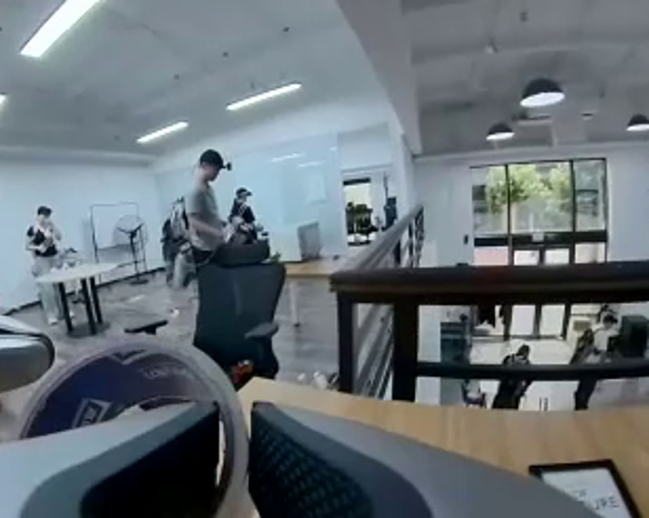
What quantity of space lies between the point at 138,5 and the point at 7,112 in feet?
10.68

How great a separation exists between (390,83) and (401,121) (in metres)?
1.54

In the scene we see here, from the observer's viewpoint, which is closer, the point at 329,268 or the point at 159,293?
the point at 329,268

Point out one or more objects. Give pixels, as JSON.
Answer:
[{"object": "tape", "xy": [119, 384]}]

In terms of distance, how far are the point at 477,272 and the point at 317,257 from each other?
1.89 meters

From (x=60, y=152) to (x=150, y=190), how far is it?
217.1 centimetres

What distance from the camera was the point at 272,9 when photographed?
3.47 metres

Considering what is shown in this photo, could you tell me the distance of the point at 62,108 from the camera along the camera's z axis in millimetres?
4138

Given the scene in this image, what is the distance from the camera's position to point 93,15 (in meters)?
2.46

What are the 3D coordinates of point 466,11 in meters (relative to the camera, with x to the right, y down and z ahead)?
(2.135, -3.314, 3.748)

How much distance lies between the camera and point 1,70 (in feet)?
8.15

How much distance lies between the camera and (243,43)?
409.5 centimetres

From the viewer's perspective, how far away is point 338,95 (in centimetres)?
537.0

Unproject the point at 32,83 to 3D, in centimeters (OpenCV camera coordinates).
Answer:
(-422.4, -276.8, 311.5)

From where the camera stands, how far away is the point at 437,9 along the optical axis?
369.3 cm

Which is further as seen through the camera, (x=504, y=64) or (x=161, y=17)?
(x=504, y=64)

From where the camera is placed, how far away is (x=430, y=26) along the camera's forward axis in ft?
13.36

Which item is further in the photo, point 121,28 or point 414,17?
point 414,17
